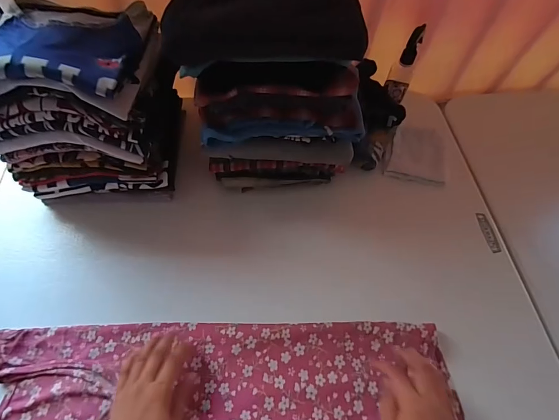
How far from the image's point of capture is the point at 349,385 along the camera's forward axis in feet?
1.582

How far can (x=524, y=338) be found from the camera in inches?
21.90

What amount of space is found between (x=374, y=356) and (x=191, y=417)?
0.866 feet

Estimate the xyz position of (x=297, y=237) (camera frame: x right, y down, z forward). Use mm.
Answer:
(34, 52, 671)

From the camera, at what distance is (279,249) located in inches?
26.35

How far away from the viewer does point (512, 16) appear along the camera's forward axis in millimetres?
656

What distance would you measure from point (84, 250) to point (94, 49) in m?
0.320

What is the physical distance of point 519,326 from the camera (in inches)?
22.20

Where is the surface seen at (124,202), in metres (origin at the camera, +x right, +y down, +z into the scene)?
(-0.277, -0.015, 0.591)

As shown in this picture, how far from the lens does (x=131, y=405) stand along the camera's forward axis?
0.387m

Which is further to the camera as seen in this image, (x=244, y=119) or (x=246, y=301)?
(x=246, y=301)

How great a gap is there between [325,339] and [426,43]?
0.600m

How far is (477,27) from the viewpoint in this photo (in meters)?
0.667

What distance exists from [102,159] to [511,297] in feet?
2.286

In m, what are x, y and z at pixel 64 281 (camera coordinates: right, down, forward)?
(-0.350, 0.116, 0.541)

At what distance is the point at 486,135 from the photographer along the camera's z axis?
95.3cm

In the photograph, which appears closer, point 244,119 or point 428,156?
point 244,119

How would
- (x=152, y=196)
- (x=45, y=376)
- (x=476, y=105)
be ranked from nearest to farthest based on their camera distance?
(x=45, y=376) → (x=152, y=196) → (x=476, y=105)

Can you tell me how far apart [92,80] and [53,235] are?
0.308 meters

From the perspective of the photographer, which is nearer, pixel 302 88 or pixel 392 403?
pixel 392 403

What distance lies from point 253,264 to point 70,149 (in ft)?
1.213

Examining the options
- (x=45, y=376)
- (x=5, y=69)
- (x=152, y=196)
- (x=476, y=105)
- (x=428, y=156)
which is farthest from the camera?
(x=476, y=105)

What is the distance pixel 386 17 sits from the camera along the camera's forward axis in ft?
2.092
